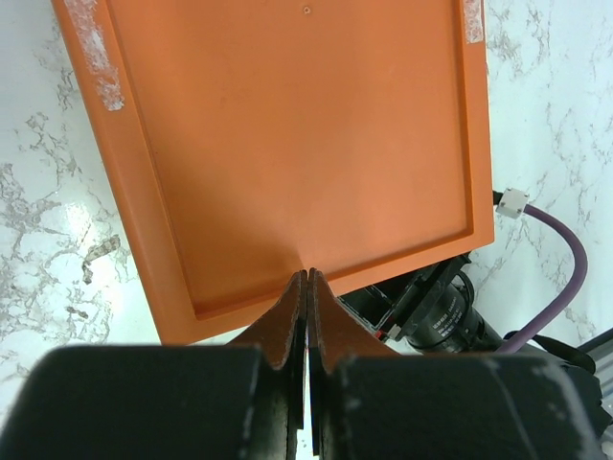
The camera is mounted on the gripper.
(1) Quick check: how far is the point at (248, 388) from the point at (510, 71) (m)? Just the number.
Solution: 0.408
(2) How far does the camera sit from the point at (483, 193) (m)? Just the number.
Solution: 0.181
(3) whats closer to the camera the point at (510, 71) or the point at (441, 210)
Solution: point at (441, 210)
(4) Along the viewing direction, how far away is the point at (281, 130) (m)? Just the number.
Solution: 0.143
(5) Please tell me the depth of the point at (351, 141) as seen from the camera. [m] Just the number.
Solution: 0.154
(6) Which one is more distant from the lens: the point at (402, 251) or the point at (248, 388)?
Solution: point at (402, 251)
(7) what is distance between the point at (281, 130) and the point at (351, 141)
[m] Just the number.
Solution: 0.030
